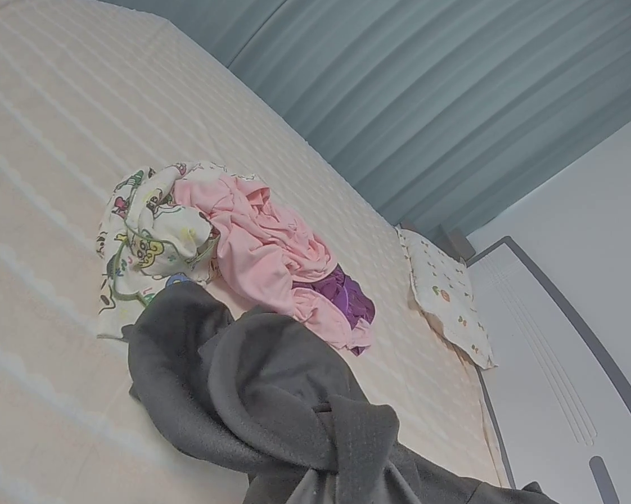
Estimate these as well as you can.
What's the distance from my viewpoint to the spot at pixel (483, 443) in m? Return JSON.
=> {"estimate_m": 0.630}
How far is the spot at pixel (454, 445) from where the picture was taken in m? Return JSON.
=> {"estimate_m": 0.523}
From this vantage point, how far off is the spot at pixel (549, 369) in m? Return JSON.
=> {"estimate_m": 0.719}
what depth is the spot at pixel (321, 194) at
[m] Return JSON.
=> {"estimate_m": 0.966}
